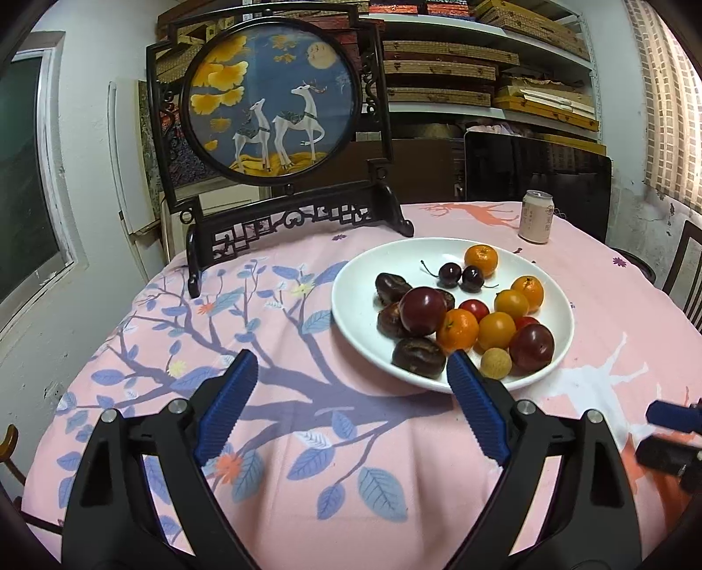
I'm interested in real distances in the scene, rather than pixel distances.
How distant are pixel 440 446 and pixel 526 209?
1.418 feet

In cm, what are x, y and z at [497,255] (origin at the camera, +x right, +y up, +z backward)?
(18.9, 2.8, -31.1)

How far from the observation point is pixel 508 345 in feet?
0.635

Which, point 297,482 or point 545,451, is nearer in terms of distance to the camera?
point 545,451

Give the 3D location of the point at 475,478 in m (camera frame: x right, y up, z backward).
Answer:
(0.081, -0.131, -0.126)

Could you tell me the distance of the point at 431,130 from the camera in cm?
108.2

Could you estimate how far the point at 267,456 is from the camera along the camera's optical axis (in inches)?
6.00

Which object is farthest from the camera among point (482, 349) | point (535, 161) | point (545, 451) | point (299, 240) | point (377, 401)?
point (535, 161)

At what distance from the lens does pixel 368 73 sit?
1.258 ft

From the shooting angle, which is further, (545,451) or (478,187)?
(478,187)

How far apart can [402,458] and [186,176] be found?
5.140 ft

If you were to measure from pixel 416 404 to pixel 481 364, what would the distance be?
6.0 cm

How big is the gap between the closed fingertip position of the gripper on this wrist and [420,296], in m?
0.098

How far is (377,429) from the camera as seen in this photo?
172 mm

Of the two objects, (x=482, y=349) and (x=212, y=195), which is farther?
(x=212, y=195)

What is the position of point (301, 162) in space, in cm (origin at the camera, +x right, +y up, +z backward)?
(-8.2, 19.3, -41.6)

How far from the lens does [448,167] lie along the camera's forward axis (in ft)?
3.546

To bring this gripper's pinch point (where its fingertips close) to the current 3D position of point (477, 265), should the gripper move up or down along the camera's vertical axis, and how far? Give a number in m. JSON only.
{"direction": "up", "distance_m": 0.050}

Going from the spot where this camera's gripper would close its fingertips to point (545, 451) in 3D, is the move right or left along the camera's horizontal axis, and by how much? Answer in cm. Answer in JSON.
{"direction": "right", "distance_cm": 5.3}

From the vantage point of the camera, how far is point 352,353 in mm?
238

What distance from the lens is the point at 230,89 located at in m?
0.309

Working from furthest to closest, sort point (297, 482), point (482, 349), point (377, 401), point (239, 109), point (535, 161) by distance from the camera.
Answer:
point (535, 161) → point (239, 109) → point (482, 349) → point (377, 401) → point (297, 482)

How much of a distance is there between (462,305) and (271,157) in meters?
0.354

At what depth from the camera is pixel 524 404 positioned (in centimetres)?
6.7

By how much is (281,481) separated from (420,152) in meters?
1.204

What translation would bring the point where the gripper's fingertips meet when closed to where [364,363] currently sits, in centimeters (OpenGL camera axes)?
(1.2, -4.0, -9.7)

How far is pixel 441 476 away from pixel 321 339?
16.4 centimetres
